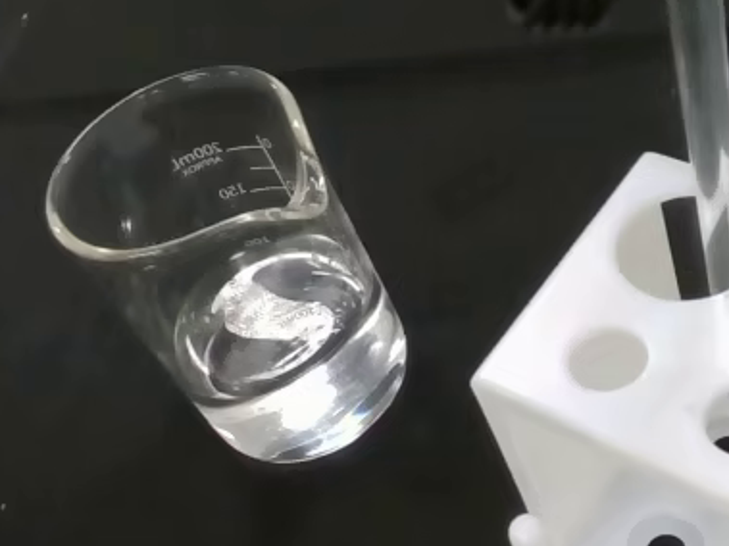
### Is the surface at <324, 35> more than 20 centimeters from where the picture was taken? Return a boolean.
true

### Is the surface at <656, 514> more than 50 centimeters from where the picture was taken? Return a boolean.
false

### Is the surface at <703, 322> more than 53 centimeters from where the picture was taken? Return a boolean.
false

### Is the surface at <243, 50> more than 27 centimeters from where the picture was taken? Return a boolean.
true

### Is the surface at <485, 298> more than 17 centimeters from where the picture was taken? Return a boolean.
true

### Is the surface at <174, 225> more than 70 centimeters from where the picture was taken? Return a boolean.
false

